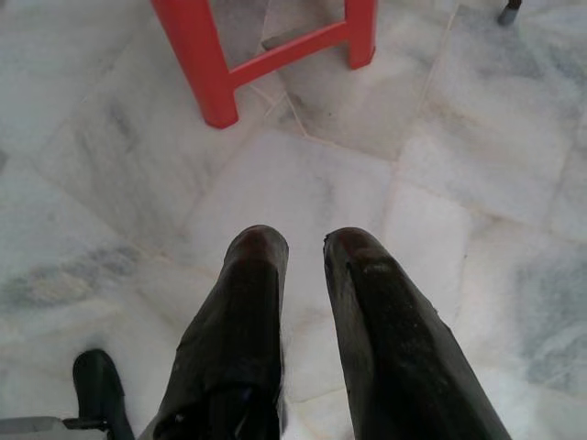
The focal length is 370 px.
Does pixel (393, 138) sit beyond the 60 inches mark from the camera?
no

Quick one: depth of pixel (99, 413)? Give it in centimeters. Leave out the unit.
59.3

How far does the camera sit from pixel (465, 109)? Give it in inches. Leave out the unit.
26.6

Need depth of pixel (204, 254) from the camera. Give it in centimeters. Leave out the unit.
66.0

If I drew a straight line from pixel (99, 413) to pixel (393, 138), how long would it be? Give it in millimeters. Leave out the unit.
675

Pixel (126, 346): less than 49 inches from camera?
yes

